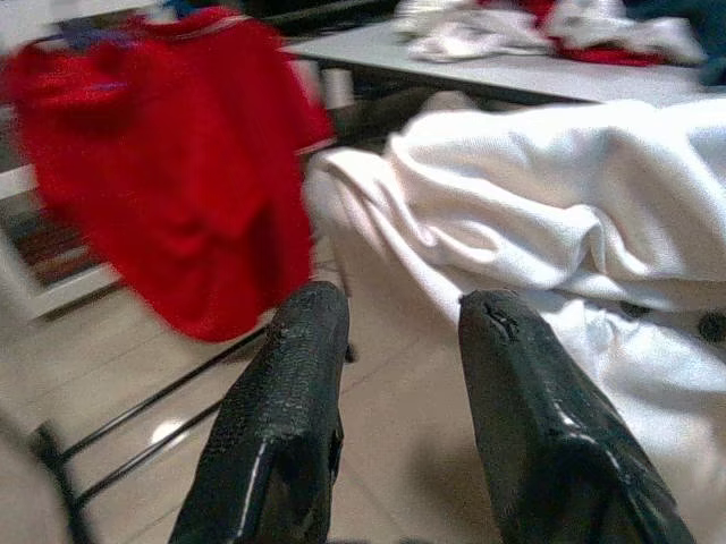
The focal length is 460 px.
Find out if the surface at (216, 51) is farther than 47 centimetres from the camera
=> yes
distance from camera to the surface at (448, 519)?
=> 83.2 centimetres from the camera.
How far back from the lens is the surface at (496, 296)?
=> The camera is 8.9 centimetres from the surface at (496, 296).
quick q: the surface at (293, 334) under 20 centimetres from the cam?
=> yes
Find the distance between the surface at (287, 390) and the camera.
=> The surface at (287, 390) sits about 6.2 centimetres away.
